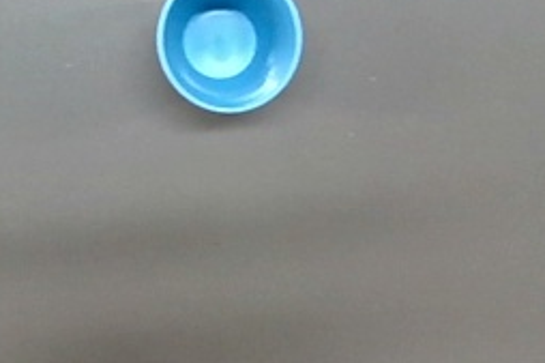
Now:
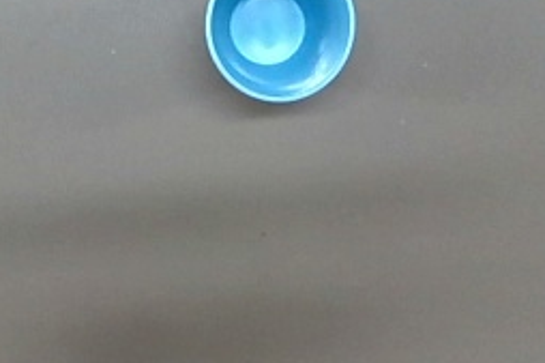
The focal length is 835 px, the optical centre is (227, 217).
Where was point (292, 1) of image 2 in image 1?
[244, 16]
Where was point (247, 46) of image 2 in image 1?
[200, 60]
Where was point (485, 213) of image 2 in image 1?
[431, 222]
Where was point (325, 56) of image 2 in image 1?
[273, 70]
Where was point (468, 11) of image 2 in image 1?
[412, 27]
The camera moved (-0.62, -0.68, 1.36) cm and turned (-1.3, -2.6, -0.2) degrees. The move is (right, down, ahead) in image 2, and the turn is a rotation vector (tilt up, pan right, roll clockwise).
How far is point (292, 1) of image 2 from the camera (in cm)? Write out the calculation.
Same point in image 1: (244, 16)
Lens distortion: small
With the camera's turn undone = (244, 16) rotated by (1.3, 2.6, 0.2) degrees = (283, -4)
Parallax in x = 283 - 292 = -9 px, too small to triangulate
Depth: about 52.6 cm
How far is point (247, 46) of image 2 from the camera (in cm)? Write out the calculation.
Same point in image 1: (200, 60)
Lens distortion: small
With the camera's turn undone = (200, 60) rotated by (1.3, 2.6, 0.2) degrees = (238, 40)
Parallax in x = 238 - 247 = -9 px, too small to triangulate
Depth: about 53.2 cm
